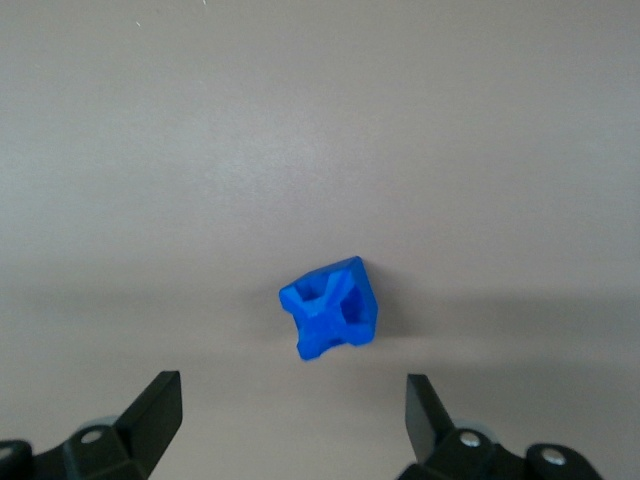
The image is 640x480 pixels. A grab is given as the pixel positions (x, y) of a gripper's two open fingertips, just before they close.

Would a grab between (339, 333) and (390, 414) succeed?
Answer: No

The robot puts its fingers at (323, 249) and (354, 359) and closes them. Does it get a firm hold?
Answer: Yes

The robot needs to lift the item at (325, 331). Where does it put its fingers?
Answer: [[281, 322], [382, 291]]

